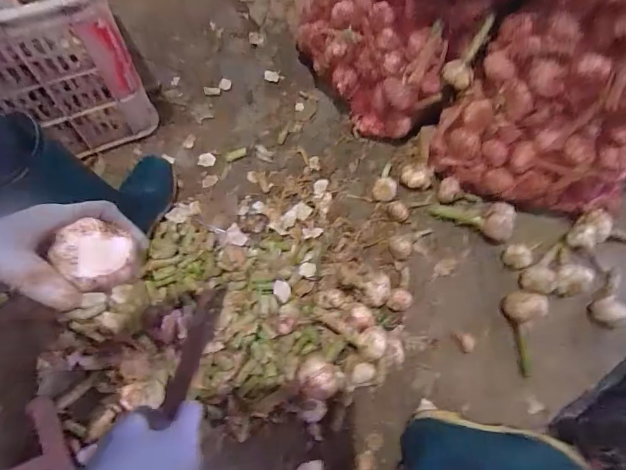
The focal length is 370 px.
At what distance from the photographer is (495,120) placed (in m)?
0.603

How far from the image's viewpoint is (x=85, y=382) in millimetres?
561

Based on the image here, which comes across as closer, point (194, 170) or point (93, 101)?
point (93, 101)

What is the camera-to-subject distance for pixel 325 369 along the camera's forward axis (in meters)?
0.523

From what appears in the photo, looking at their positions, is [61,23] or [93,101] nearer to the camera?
[61,23]

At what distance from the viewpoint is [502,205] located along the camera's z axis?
2.078ft

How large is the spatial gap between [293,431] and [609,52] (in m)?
0.686

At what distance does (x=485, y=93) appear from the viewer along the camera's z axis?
60.8cm

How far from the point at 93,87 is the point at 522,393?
2.731 feet

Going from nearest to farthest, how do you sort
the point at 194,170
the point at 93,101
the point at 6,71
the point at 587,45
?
the point at 587,45 → the point at 6,71 → the point at 93,101 → the point at 194,170

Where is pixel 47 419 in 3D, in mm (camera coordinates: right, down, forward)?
(-359, 252, 537)

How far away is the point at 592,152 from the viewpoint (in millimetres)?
554

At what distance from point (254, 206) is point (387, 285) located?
284mm

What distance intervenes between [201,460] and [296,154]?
1.755 ft

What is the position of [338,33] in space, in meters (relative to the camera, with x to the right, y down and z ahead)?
(0.048, -0.369, 0.683)

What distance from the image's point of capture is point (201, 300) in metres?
0.582

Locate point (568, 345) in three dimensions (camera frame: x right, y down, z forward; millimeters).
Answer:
(433, 187, 600)

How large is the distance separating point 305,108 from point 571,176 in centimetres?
52.8

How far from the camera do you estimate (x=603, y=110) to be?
0.514m

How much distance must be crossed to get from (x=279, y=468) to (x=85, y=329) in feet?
1.176

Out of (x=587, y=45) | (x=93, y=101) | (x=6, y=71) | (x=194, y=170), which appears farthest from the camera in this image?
(x=194, y=170)

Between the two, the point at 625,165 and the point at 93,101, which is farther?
the point at 93,101

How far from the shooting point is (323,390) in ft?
1.695
